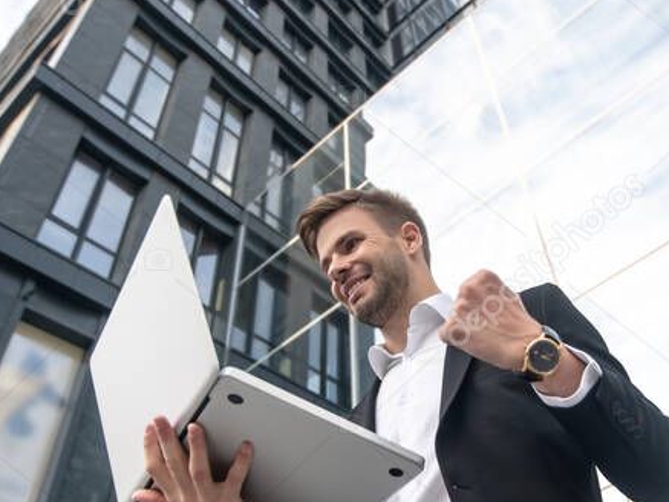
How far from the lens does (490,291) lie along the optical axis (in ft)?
3.66

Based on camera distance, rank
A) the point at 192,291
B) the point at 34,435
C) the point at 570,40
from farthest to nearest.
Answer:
the point at 34,435 → the point at 570,40 → the point at 192,291

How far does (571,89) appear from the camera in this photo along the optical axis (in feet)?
18.6

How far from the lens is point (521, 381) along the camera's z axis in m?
1.30

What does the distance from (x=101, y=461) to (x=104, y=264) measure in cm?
270

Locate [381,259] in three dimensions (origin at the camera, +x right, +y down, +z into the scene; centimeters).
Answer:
(15, 3, 186)

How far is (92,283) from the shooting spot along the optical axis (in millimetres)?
8384

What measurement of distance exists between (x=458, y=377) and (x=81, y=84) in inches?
391

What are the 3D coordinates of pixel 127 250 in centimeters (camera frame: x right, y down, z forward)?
(-255, 8, 923)

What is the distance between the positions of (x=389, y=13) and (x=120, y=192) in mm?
15851

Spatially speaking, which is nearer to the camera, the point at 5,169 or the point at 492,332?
the point at 492,332

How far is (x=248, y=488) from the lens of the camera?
50.9 inches

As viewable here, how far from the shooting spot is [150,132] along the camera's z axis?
36.0 feet

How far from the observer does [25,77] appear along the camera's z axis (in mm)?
10901

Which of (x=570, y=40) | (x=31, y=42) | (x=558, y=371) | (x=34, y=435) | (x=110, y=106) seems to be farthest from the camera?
(x=31, y=42)

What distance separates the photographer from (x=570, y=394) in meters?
1.07

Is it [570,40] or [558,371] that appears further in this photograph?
[570,40]

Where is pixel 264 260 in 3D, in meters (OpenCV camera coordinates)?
(-0.86, 0.20, 9.27)

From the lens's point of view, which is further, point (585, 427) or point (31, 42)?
point (31, 42)

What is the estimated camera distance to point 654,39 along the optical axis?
17.3 ft

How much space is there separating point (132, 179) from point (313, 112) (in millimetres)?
5844

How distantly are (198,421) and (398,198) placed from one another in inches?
46.4

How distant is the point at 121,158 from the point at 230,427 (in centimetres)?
925
